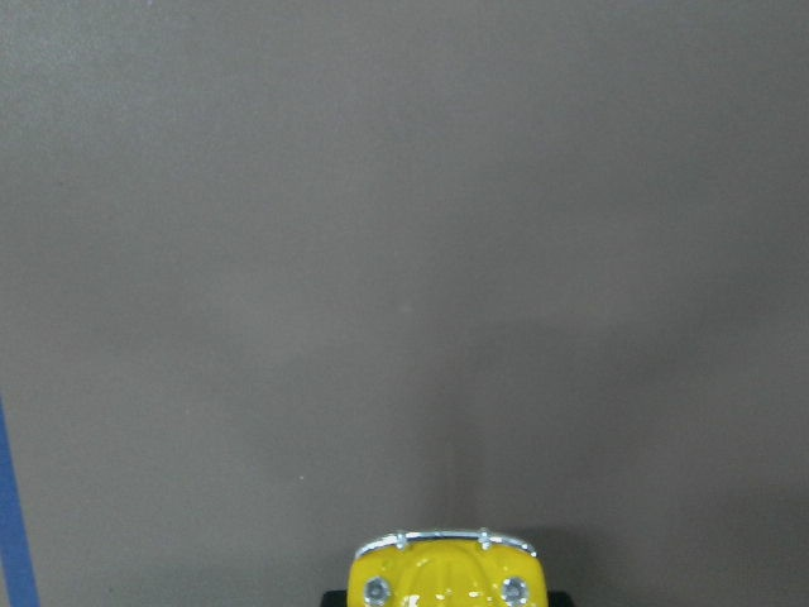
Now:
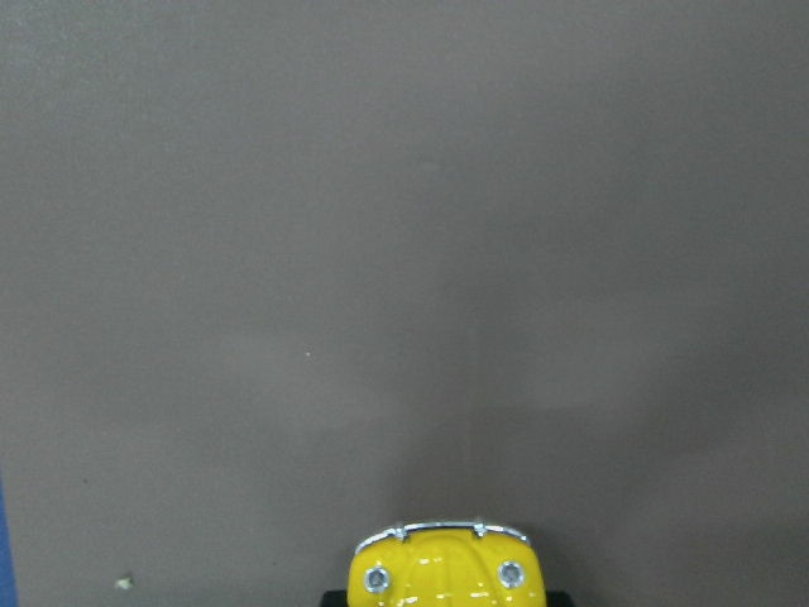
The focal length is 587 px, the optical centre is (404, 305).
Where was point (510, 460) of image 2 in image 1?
hidden
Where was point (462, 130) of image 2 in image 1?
[436, 276]
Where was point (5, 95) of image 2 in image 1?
[23, 255]
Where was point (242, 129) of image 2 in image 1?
[236, 281]
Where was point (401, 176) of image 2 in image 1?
[382, 319]
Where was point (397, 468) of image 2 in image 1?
hidden
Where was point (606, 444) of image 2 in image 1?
[577, 554]
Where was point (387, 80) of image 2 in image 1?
[366, 233]
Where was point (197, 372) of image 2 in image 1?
[205, 497]
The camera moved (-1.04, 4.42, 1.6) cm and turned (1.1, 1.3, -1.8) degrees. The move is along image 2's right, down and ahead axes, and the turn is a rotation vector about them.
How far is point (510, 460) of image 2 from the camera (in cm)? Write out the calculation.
Same point in image 1: hidden, so can't triangulate
Estimated depth ≈ 17.1 cm
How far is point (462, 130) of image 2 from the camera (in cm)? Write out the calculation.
Same point in image 1: (436, 276)
Lens distortion: small
Without the rotation = (436, 276) rotated by (-1.1, -1.3, 1.8) degrees = (423, 288)
Shift in y = 288 - 130 = 158 px
Pixels from centre = 288 - 305 = -17 px
Depth = (focal length · move down - pixels from centre · move ahead) / shift = (587 · 4.42 - (-17) · 1.6) / 158 = (2594.54 - (-27.2)) / 158 = 2621.74 / 158 = 16.6 cm
